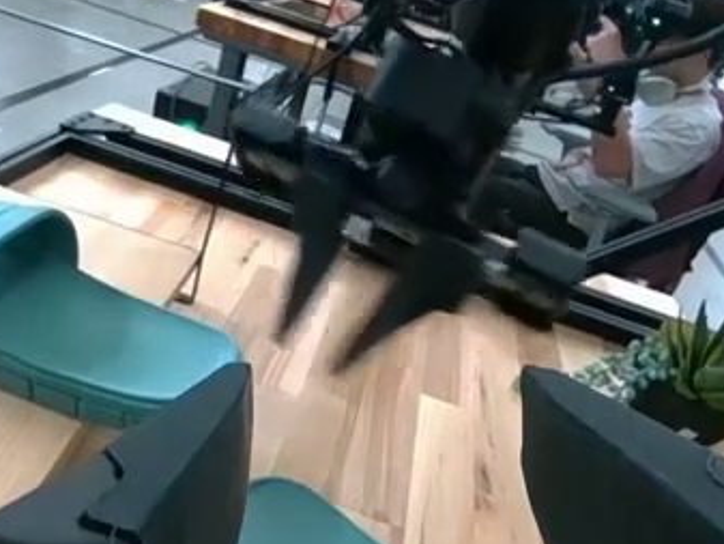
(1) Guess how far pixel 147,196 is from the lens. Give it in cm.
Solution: 71.8 cm.
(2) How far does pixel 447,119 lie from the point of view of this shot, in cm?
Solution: 32.3 cm.
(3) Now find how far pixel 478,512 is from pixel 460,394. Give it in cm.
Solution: 12.8 cm.
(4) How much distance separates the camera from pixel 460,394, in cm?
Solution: 58.2 cm.
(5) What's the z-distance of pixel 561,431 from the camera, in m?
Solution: 0.087 m.
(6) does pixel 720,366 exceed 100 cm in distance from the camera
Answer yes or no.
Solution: No.
